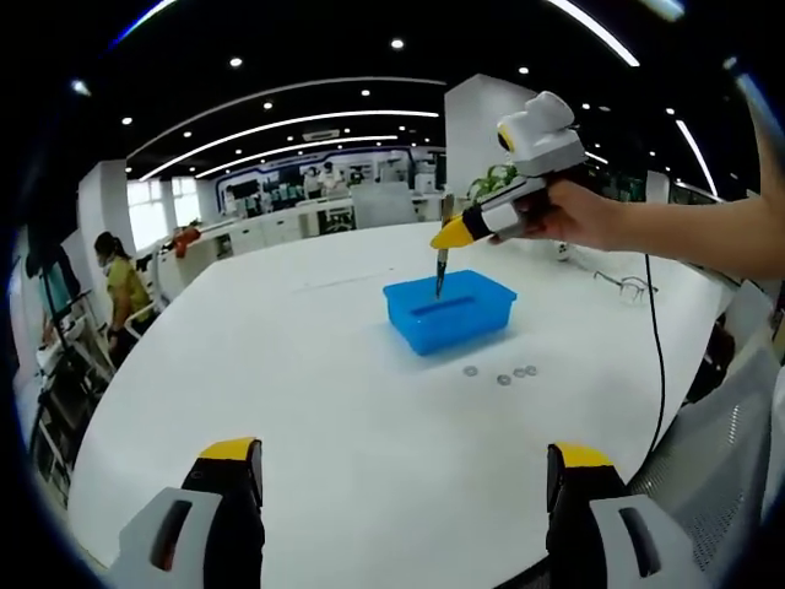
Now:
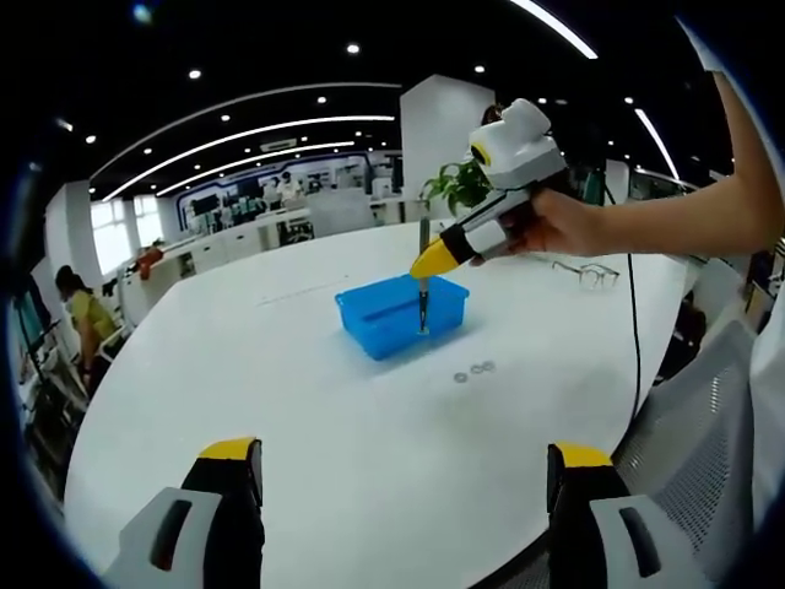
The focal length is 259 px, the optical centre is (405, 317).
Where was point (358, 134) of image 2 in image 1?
[402, 128]
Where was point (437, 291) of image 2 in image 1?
[484, 291]
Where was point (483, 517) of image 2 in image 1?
[515, 520]
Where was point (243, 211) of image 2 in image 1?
[283, 198]
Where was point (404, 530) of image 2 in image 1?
[437, 527]
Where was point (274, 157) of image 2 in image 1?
[316, 147]
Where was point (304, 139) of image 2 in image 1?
[347, 130]
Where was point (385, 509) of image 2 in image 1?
[421, 505]
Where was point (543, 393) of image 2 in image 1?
[581, 402]
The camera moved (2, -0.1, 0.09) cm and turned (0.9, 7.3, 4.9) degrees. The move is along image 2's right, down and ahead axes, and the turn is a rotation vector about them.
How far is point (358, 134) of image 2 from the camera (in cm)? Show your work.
Match in image 1: (402, 128)
Lens distortion: too large to triangulate
Depth ≈ 431.9 cm
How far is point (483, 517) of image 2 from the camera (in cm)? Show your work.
Match in image 1: (515, 520)
Lens distortion: too large to triangulate
Depth ≈ 14.8 cm
